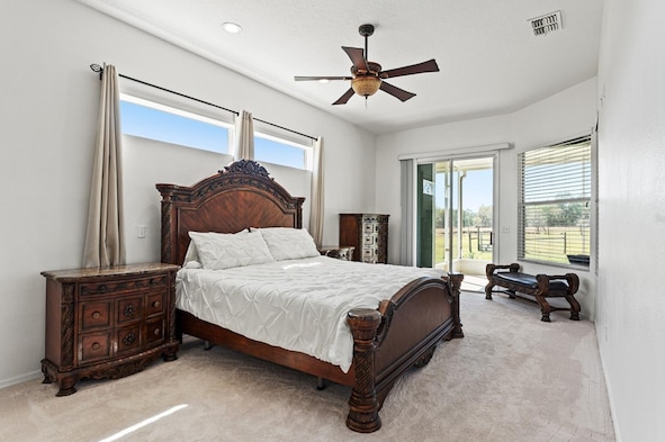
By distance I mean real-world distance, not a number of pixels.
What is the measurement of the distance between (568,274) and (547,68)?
2.49 m

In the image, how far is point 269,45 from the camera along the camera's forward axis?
11.8 feet

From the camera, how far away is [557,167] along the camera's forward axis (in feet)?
16.1

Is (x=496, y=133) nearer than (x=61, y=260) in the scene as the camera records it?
No

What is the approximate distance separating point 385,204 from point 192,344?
4568 mm

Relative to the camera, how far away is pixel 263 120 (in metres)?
4.56

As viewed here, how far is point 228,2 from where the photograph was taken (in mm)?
2904

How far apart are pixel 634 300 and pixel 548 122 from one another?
434 centimetres

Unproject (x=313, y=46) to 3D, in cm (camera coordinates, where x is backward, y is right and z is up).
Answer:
(-360, -20, 179)

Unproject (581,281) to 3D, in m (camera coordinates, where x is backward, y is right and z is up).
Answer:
(-4.52, 3.20, -0.78)

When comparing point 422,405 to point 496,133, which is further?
point 496,133

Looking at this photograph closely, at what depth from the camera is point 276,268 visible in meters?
3.44

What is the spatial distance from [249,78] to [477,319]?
4017 mm

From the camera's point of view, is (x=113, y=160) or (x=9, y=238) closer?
(x=9, y=238)

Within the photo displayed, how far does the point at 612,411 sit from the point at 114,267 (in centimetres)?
359

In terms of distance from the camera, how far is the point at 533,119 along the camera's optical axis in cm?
526

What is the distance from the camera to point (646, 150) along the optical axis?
123 centimetres

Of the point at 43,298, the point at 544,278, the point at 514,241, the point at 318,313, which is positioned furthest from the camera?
the point at 514,241

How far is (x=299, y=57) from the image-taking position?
3.85 meters

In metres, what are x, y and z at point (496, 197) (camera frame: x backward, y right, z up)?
(-5.83, 2.73, 0.39)

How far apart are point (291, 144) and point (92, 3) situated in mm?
2698

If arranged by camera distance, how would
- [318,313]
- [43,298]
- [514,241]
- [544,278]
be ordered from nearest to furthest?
[318,313]
[43,298]
[544,278]
[514,241]

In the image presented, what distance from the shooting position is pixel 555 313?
15.0ft
